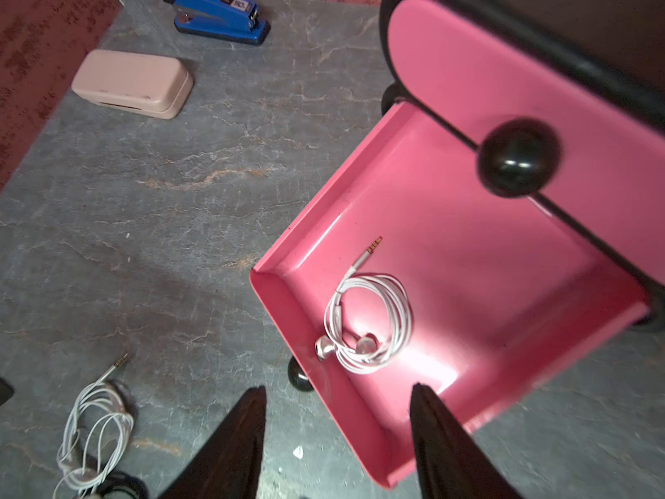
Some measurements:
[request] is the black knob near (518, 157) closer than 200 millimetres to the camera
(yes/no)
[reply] yes
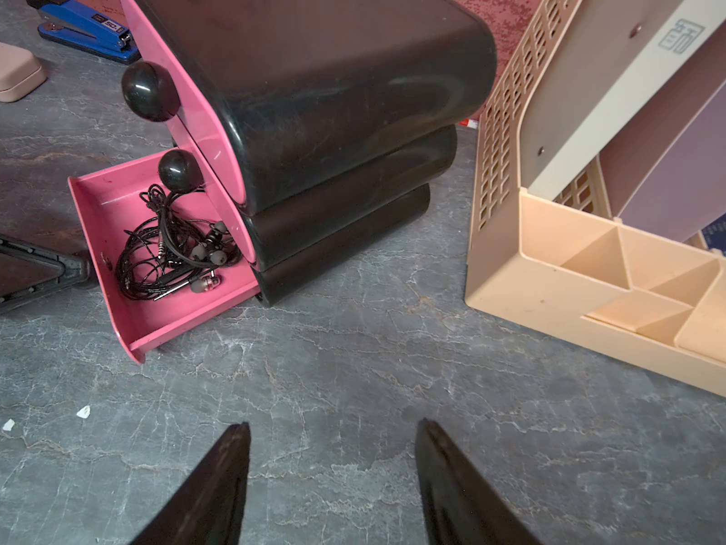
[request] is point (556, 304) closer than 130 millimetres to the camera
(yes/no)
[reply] no
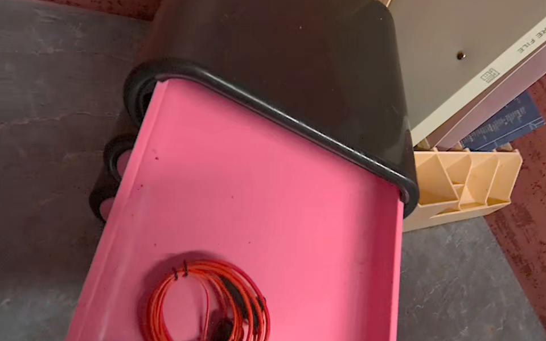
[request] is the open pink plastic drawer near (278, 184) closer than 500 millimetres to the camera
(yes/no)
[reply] yes
